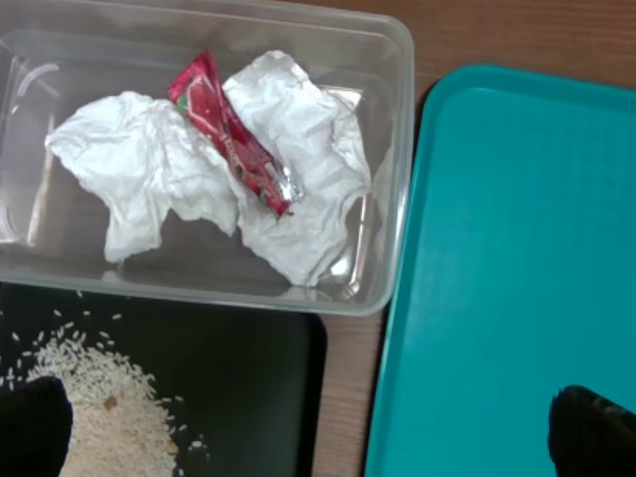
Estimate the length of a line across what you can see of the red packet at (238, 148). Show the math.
Actual span ≈ 12.6 cm
Edge pixels: (186, 69), (281, 214)
Apparent span = √((281 - 186)² + (214 - 69)²) = 173 px
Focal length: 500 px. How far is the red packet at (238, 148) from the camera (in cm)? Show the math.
Distance = focal length · actual span / apparent span = 500 · 12.6 / 173 = 36.4 cm
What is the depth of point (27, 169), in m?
0.399
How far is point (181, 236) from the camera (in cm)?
39.8
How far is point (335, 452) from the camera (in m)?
0.390
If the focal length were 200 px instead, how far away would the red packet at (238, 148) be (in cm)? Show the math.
Distance = focal length · actual span / apparent span = 200 · 12.6 / 173 = 14.6 cm
